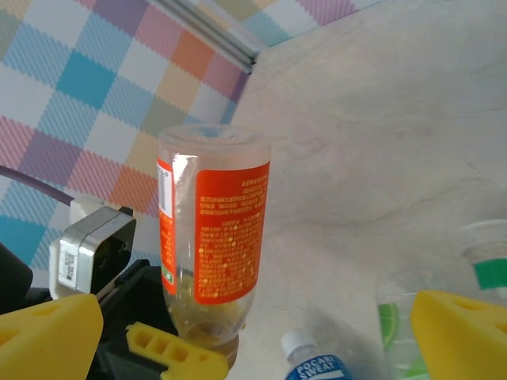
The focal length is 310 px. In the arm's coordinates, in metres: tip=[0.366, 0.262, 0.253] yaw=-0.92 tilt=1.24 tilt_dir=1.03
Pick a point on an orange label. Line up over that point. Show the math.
Orange label: at (231, 195)
Spot straight below the gripper: (500, 368)
Offset right in the image: about -0.022 m
Offset up in the image: about 0.055 m
Image right, in the arm's axes = (cos(yaw), sin(yaw)) = (cos(-0.92), sin(-0.92)) = (0.606, -0.796)
Image up, in the arm's axes = (-sin(yaw), cos(yaw)) = (0.796, 0.606)
Move = offset right * image right + offset up * image up = -0.022 * (0.606, -0.796) + 0.055 * (0.796, 0.606) = (0.030, 0.051) m
Goal = tip + move = (0.366, 0.262) + (0.030, 0.051) = (0.396, 0.313) m
Distance to move = sqrt(0.030^2 + 0.051^2) = 0.059 m
Lined up before the move (within 0.02 m)? 0.059 >= 0.02, so no
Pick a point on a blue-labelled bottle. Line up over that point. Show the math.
Blue-labelled bottle: at (312, 364)
Spot straight below the gripper: (500, 368)
Offset right in the image: about -0.128 m
Offset up in the image: about 0.009 m
Image right, in the arm's axes = (cos(yaw), sin(yaw)) = (cos(-0.92), sin(-0.92)) = (0.606, -0.796)
Image up, in the arm's axes = (-sin(yaw), cos(yaw)) = (0.796, 0.606)
Move = offset right * image right + offset up * image up = -0.128 * (0.606, -0.796) + 0.009 * (0.796, 0.606) = (-0.070, 0.107) m
Goal = tip + move = (0.366, 0.262) + (-0.070, 0.107) = (0.296, 0.369) m
Distance to move = sqrt((-0.070)^2 + 0.107^2) = 0.128 m
Lined up before the move (within 0.02 m)? 0.128 >= 0.02, so no
